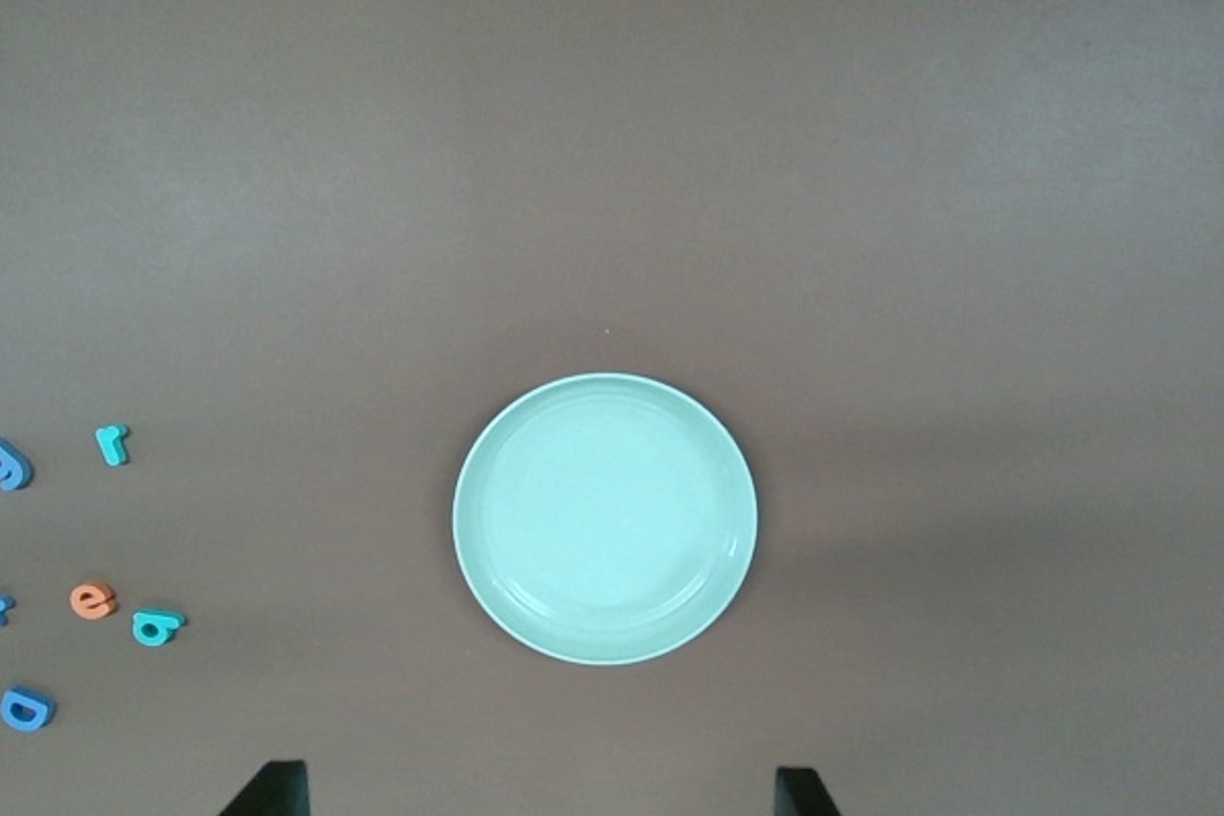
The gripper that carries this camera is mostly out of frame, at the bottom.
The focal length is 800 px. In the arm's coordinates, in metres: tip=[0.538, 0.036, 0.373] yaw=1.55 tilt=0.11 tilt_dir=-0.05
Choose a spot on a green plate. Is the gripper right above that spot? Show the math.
Green plate: pixel (603, 521)
Spot straight below the gripper: (580, 457)
Error right in the picture ≈ 0.015 m
Error up in the picture ≈ -0.045 m
Picture right, in the arm's axes = (cos(yaw), sin(yaw)) = (cos(1.55), sin(1.55)) = (0.021, 1.000)
Picture up, in the arm's axes = (-sin(yaw), cos(yaw)) = (-1.000, 0.021)
Move = error right · picture right + error up · picture up = 0.015 · (0.021, 1.000) + (-0.045) · (-1.000, 0.021) = (0.045, 0.014) m
Target = tip + move = (0.538, 0.036) + (0.045, 0.014) = (0.583, 0.050) m
Length of the move = √(0.045² + 0.014²) = 0.047 m
Lined up (within 0.02 m)? 0.047 ≥ 0.02, so no
